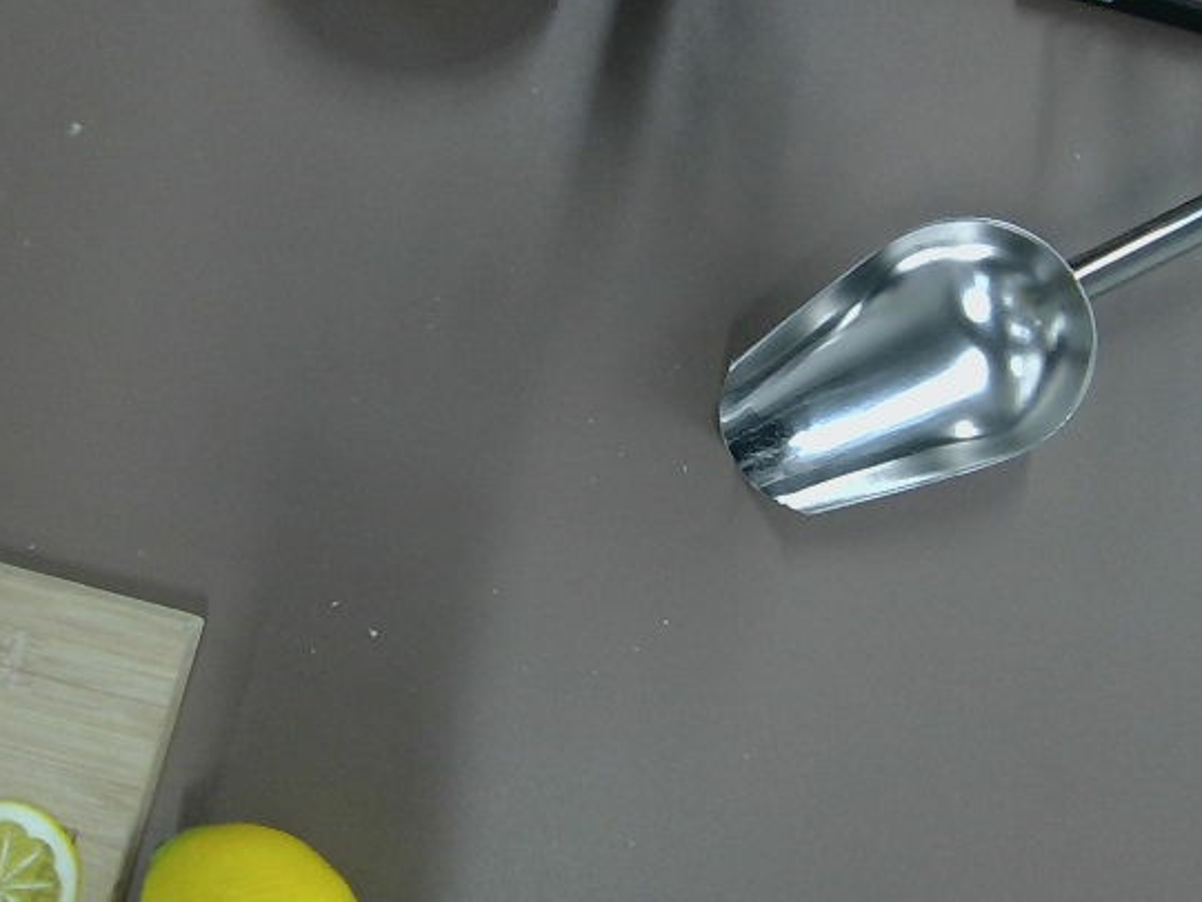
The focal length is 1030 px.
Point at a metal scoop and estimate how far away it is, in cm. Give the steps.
Position in the image: (938, 358)
Opposite edges: (977, 218), (1049, 433)
Size in pixels = √((1049 − 977)² + (433 − 218)²) = 227 px
Real size ≈ 8.9 cm
Depth = focal length × real size / size in pixels = 1030 × 8.9 / 227 = 40.4 cm
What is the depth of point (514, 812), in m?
0.41
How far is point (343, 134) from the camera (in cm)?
44.4
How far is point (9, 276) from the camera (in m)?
0.43
